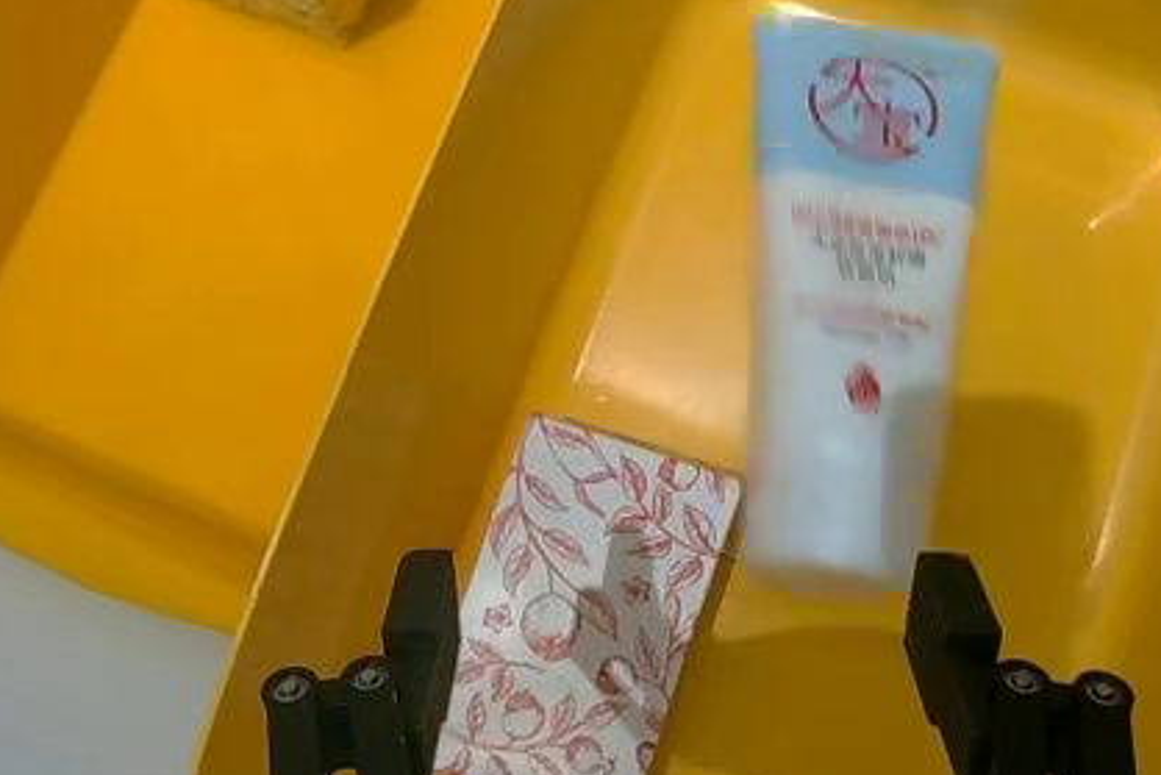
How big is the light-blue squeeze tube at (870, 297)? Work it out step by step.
Real span ≈ 14.0 cm
Edge pixels: (865, 588), (876, 27)
Span in pixels = √((876 - 865)² + (588 - 27)²) = 561 px
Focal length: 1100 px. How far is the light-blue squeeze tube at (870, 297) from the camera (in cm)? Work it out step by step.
Distance = focal length · real span / span in pixels = 1100 · 14.0 / 561 = 27.5 cm
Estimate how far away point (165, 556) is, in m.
0.269
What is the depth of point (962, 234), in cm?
27.0
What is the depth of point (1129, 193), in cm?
33.3
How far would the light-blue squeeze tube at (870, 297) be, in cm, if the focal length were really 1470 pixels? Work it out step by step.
Distance = focal length · real span / span in pixels = 1470 · 14.0 / 561 = 36.7 cm
